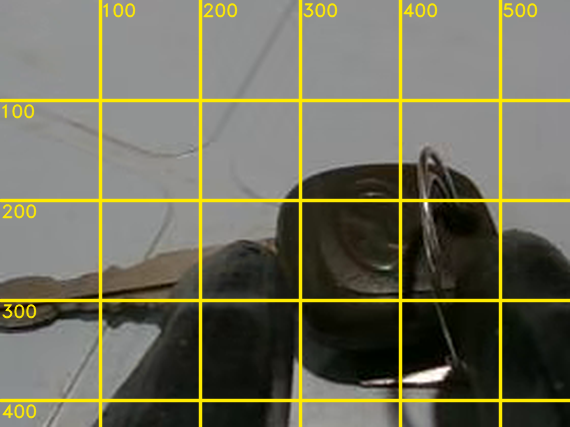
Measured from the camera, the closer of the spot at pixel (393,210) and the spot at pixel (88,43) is the spot at pixel (393,210).
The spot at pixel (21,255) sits 12.7 cm from the camera.
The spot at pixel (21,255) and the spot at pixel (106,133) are 3.0 cm apart.
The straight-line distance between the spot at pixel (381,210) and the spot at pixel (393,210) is 0.2 cm.
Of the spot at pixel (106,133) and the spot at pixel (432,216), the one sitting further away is the spot at pixel (106,133).
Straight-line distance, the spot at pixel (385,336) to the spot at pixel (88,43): 8.8 cm.
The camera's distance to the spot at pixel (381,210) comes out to 12.3 cm.
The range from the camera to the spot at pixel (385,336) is 11.4 cm.
